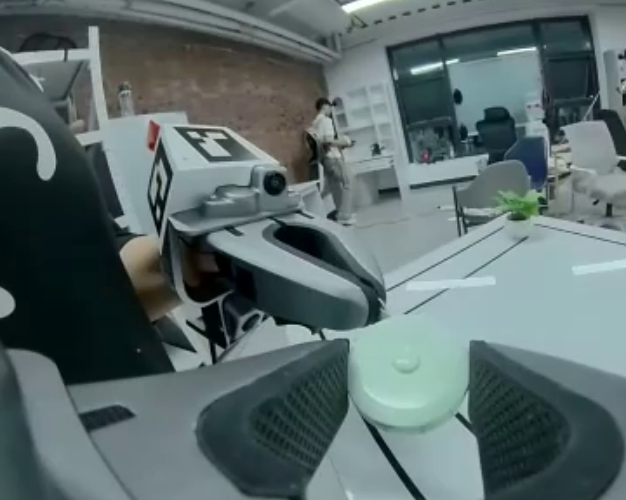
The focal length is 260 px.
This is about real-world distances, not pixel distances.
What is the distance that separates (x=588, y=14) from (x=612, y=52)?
87.8 cm

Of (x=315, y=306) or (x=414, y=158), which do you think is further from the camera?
(x=414, y=158)

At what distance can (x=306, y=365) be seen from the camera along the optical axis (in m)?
0.097

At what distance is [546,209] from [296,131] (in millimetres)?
3301

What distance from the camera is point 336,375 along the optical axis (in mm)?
109

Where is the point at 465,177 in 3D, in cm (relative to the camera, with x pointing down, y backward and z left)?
(-119.7, -372.8, -248.7)

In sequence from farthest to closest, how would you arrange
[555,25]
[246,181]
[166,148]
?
[555,25] > [246,181] > [166,148]

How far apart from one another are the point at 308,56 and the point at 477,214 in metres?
3.659

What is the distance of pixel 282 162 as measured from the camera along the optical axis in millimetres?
3321

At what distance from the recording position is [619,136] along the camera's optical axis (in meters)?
1.050

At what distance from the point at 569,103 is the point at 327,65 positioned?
419.9 centimetres

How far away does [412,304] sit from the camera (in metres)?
0.395

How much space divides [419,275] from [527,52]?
4770mm

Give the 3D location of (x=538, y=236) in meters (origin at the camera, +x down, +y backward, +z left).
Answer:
(-0.014, -0.399, -0.449)

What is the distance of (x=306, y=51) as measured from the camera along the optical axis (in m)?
3.213

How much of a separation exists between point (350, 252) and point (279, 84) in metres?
3.793

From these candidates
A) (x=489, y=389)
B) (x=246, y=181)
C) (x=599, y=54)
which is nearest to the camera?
(x=489, y=389)

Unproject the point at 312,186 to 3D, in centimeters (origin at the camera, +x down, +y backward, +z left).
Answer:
(-65.3, -273.0, 2.6)

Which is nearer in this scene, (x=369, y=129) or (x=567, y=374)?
(x=567, y=374)

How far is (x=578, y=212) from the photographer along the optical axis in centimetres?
151.9

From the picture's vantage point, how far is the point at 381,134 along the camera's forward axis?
3887 millimetres

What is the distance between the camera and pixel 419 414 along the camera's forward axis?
9.6cm

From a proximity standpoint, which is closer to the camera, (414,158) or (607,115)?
(607,115)
